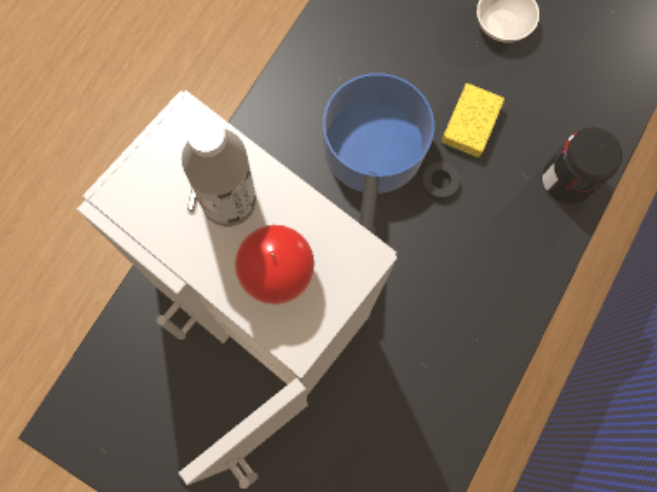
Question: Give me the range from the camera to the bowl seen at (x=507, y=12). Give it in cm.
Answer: The camera is 134 cm from the bowl seen at (x=507, y=12).

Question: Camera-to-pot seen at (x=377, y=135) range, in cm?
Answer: Roughly 128 cm.

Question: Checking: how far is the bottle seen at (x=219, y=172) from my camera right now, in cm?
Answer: That's 65 cm.

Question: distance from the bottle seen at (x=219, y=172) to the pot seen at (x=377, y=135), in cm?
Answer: It's about 66 cm.

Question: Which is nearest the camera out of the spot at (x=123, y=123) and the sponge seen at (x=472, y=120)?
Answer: the sponge seen at (x=472, y=120)

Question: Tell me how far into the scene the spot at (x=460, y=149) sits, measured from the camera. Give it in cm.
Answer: I'd estimate 127 cm.

